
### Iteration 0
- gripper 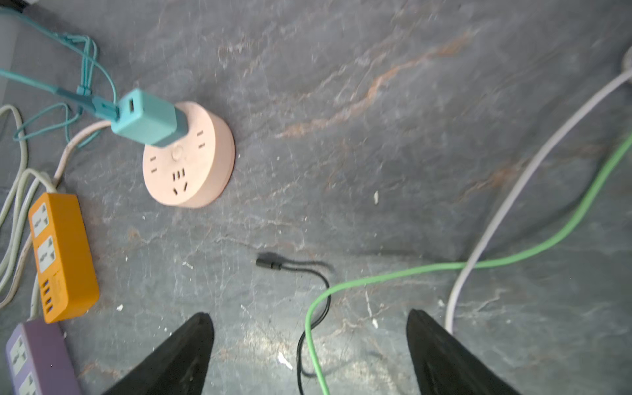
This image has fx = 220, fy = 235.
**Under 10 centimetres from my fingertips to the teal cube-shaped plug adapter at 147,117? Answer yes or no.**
no


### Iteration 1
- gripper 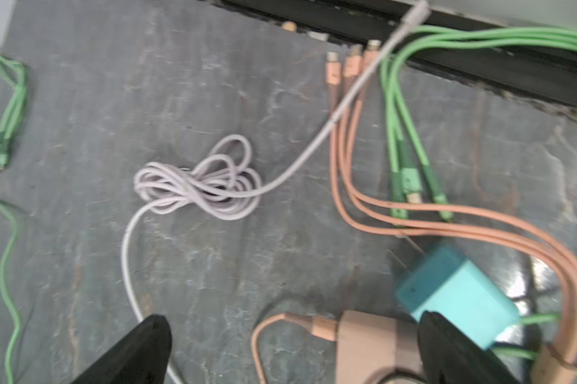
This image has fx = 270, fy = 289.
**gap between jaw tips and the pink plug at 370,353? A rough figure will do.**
approx. 8 centimetres

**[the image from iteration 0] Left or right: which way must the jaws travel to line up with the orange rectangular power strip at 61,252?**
left


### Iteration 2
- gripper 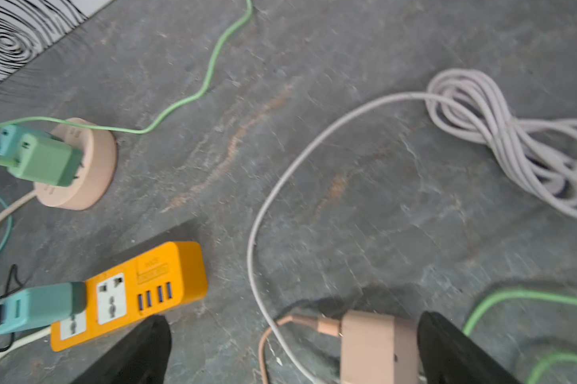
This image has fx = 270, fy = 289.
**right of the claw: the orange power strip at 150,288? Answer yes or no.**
no

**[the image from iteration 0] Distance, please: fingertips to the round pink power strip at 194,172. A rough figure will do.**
approx. 17 centimetres

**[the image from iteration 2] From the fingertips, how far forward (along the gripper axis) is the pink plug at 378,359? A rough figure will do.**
approx. 4 centimetres


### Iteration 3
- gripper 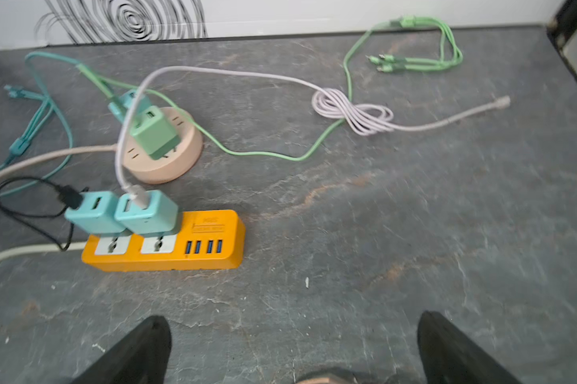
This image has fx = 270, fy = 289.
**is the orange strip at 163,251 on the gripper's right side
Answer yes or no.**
no


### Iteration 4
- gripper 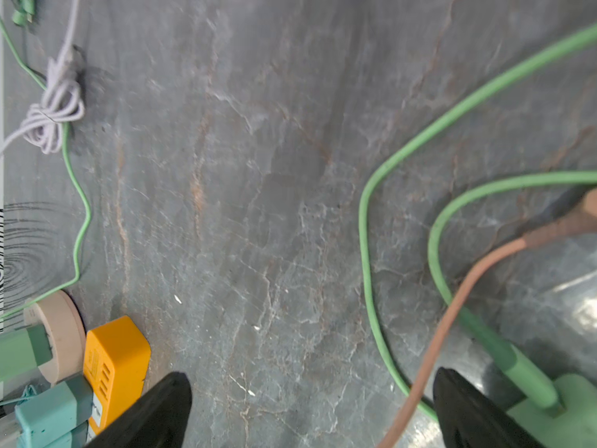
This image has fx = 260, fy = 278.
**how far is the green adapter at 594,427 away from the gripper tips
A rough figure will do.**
approx. 9 centimetres

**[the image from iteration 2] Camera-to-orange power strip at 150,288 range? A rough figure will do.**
approx. 23 centimetres

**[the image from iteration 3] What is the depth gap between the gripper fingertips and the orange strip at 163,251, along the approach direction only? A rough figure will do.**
approx. 14 centimetres

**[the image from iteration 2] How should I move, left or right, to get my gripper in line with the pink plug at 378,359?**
right

